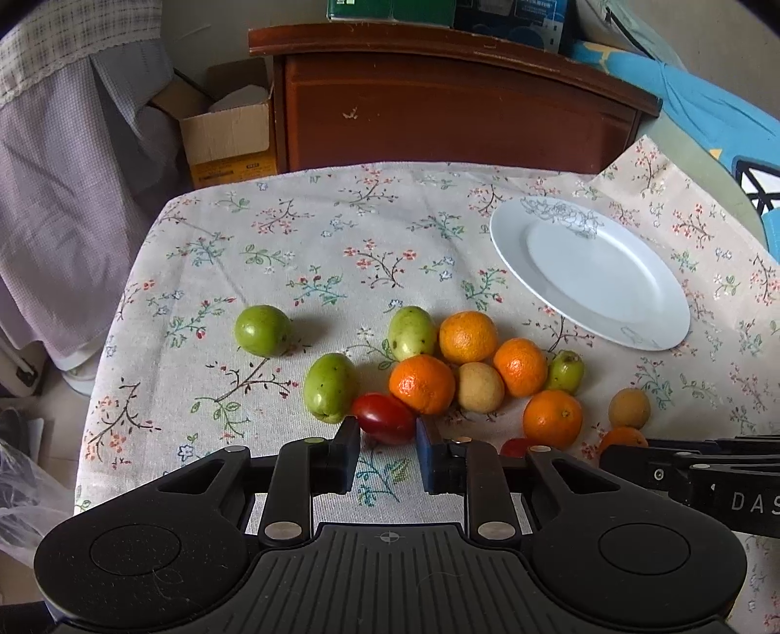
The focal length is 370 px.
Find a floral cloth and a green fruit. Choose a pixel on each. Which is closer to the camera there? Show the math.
Floral cloth: pixel (340, 247), depth ≈ 27.5 cm
Green fruit: pixel (331, 388), depth ≈ 16.7 cm
Comparison: 16.7 < 27.5
Answer: green fruit
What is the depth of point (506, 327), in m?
0.232
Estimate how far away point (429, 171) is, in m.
0.353
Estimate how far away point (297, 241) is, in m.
0.276
